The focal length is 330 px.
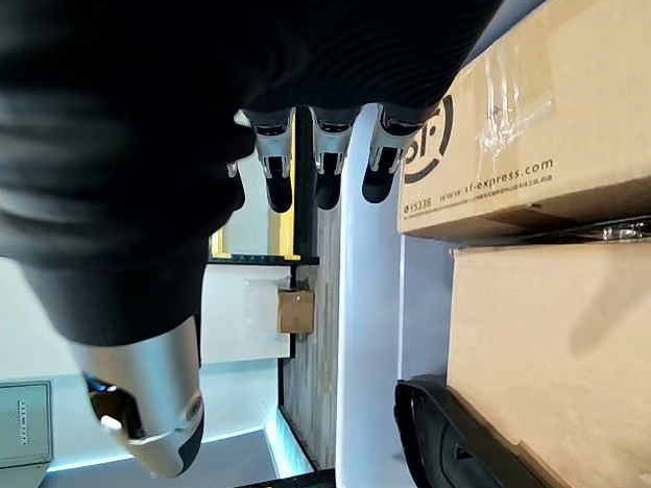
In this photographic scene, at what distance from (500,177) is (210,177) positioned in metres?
0.258

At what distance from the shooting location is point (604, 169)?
0.196 metres

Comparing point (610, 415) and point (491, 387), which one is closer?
point (610, 415)

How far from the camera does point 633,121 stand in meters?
0.184

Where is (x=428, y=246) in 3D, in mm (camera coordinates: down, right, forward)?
(4, 131, 429)

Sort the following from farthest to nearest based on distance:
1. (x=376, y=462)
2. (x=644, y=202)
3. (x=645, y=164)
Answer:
(x=376, y=462)
(x=644, y=202)
(x=645, y=164)

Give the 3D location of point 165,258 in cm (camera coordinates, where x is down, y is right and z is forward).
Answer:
(0.3, -3.3, 6.6)

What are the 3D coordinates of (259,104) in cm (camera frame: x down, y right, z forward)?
(-4.3, -2.1, 10.4)

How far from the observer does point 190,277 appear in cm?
7.6

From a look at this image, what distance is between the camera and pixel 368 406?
15.73 inches

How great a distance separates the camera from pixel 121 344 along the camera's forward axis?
2.87 inches

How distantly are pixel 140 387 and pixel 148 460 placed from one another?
0.037 m

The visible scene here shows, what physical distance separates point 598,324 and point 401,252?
0.218m

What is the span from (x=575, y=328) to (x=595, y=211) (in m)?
0.084

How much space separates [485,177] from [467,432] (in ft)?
0.726

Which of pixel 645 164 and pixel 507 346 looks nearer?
pixel 645 164

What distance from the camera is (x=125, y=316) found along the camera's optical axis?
2.72 inches

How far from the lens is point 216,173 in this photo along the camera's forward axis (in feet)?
0.218

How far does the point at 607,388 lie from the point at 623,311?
52 mm

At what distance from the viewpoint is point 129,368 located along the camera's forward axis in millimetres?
78

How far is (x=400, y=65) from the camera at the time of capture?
82 mm

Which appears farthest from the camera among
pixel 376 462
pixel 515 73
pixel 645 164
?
pixel 376 462

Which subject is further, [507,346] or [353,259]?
[353,259]
